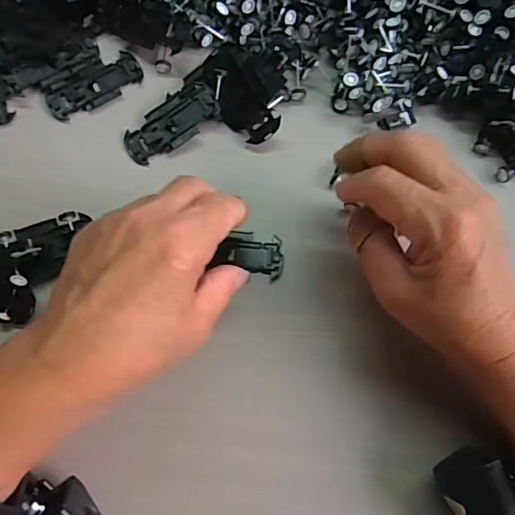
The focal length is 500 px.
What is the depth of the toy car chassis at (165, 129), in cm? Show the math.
Endpoints: (131, 159), (211, 89)
Physical size: about 6.9 cm
Size in the image = sqrt((211 - 131)^2 + (159 - 89)^2) = 106 px
Depth = focal length * physical size / size in the image = 500 * 6.9 / 106 = 32.5 cm
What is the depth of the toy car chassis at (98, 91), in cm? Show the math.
Endpoints: (45, 102), (140, 65)
Physical size: about 6.7 cm
Size in the image = sqrt((140 - 45)^2 + (102 - 65)^2) = 102 px
Depth = focal length * physical size / size in the image = 500 * 6.7 / 102 = 32.8 cm
